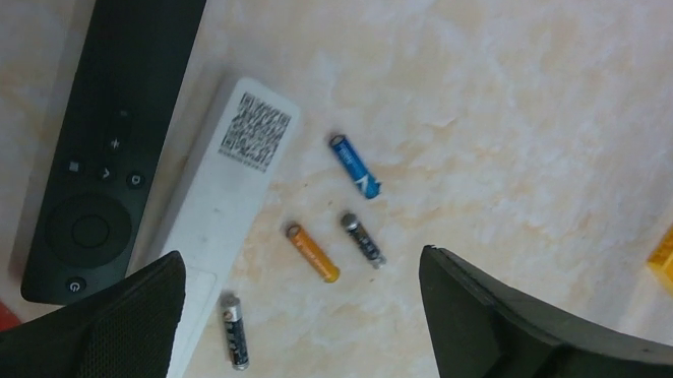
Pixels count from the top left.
How much farther forward along the tool axis is the orange battery near (312, 252) than the fingertips?
1. 2.2 inches 2. 1.4 inches
1. 2.2 inches
At what distance from the camera does the dark battery near (362, 239) appear?
1. 6.7 inches 2. 10.2 inches 3. 15.5 inches 4. 4.4 inches
2. 10.2 inches
How much left-right adjustment before the fingers are lined up with the dark battery near (362, 239)?
1. left 1.3 inches 2. right 1.3 inches
2. right 1.3 inches
